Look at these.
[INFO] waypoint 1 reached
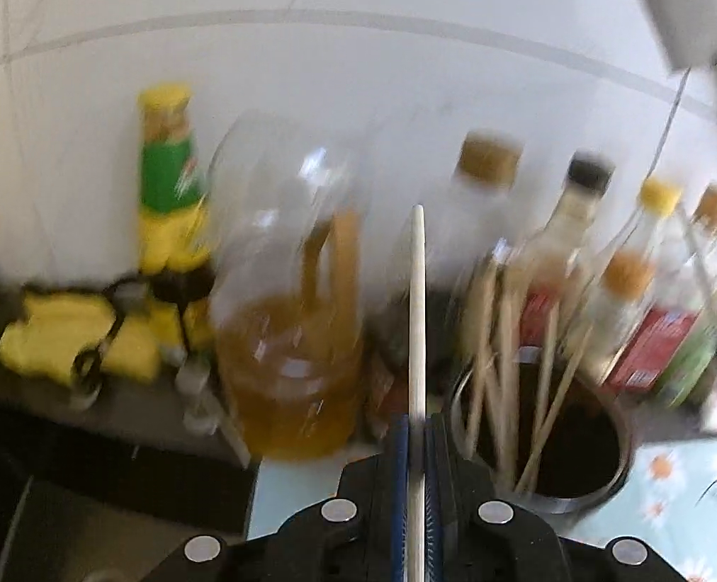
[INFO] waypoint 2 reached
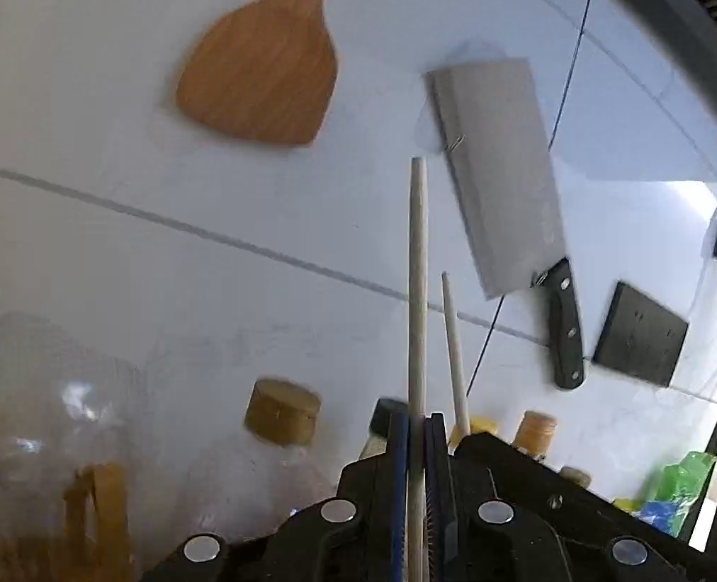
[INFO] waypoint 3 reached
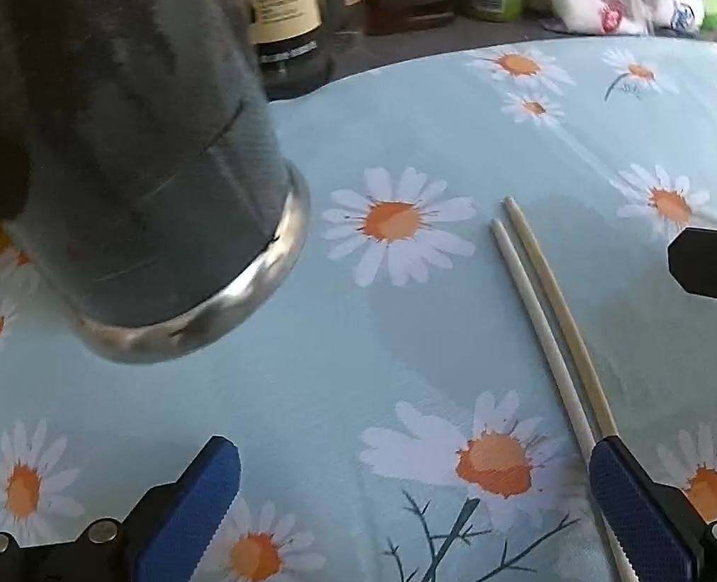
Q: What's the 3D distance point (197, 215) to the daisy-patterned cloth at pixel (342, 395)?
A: 6.9 centimetres
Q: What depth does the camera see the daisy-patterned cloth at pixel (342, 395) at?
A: 13.0 centimetres
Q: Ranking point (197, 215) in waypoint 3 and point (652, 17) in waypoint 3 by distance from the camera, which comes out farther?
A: point (652, 17) in waypoint 3
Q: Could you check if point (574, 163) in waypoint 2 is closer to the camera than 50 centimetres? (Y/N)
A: Y
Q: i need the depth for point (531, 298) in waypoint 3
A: 14.0 centimetres
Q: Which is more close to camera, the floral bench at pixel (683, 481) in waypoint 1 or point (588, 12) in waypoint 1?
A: point (588, 12) in waypoint 1
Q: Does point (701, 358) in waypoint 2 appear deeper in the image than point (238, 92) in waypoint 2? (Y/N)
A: Y
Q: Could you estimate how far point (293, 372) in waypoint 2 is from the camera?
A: 28.9 centimetres
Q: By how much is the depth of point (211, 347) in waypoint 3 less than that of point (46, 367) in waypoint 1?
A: 21.5 centimetres
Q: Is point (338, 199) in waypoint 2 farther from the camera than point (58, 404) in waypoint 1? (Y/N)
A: N
